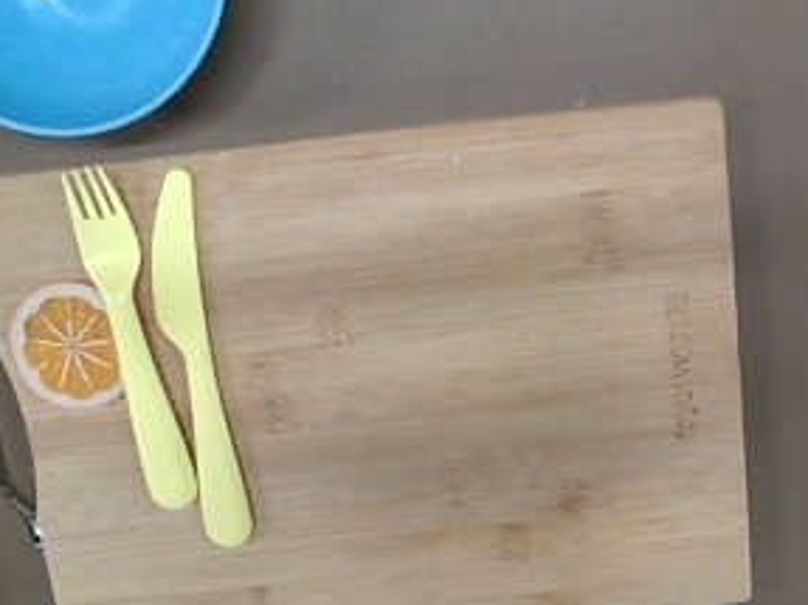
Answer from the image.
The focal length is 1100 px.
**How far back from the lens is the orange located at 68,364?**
48.3 cm

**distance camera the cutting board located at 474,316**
48.4 cm

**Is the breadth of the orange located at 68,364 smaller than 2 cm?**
nope

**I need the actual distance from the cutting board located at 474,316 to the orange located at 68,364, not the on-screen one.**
18.1 cm

